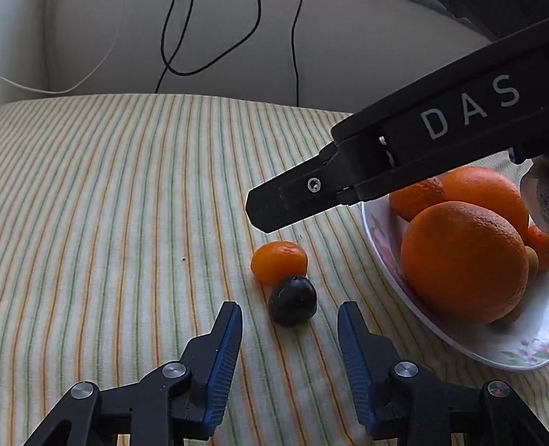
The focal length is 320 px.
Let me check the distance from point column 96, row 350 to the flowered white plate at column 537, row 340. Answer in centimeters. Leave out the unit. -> 23.9
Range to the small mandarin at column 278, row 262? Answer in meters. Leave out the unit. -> 0.153
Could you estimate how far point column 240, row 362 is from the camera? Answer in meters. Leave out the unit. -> 0.128
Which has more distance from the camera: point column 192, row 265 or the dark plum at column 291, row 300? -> point column 192, row 265
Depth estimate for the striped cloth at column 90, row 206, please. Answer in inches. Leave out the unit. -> 6.8
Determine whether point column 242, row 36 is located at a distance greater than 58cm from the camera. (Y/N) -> N
